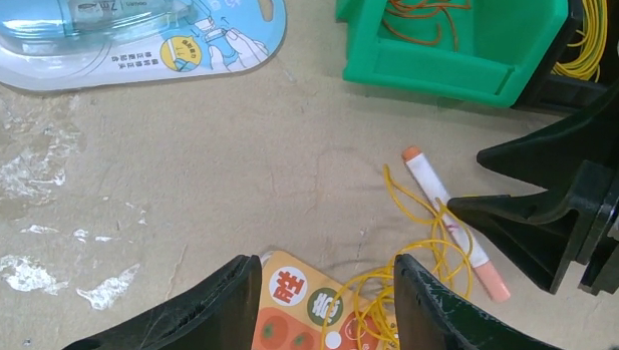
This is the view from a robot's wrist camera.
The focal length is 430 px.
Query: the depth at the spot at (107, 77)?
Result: 248 millimeters.
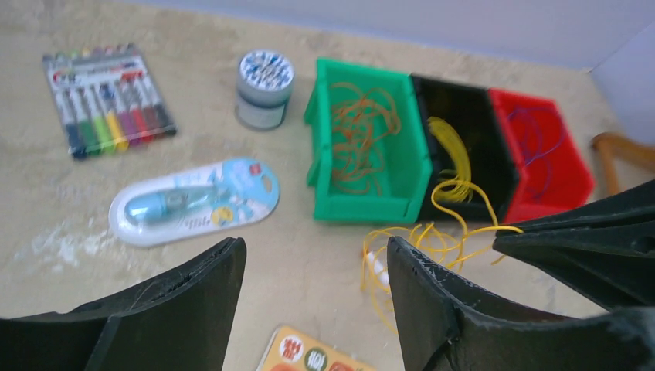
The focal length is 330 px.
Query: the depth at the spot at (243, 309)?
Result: 315 millimeters.
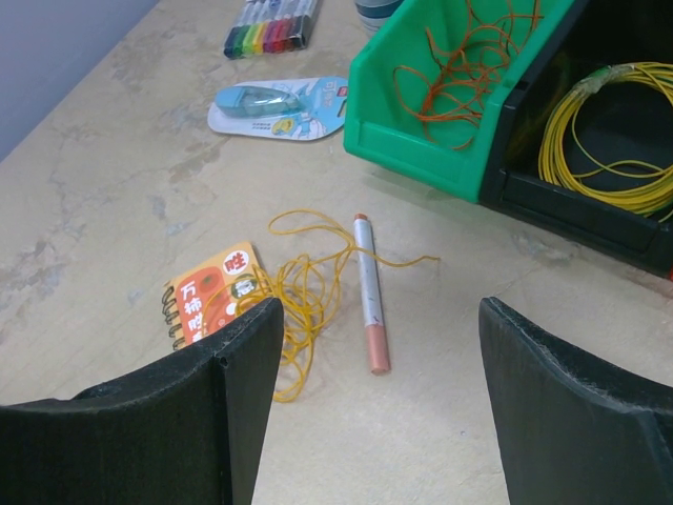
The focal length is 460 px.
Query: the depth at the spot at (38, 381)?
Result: 408 millimeters.
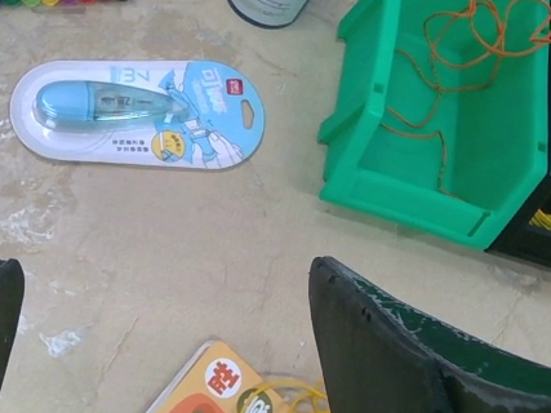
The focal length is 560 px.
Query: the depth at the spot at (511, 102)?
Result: 394 millimeters.
